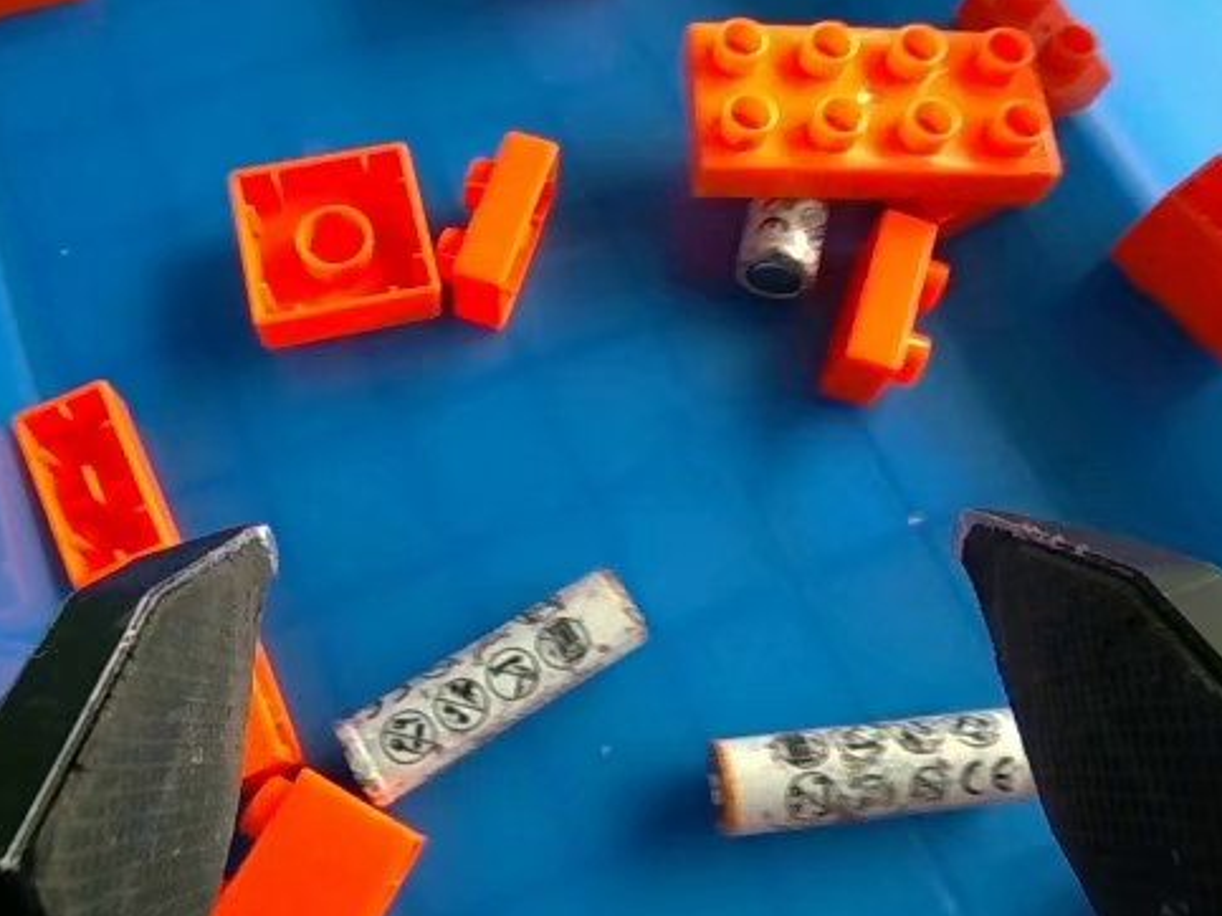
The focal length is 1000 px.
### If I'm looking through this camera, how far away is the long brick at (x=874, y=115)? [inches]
6.6 in

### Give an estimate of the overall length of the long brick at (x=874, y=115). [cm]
5.9 cm

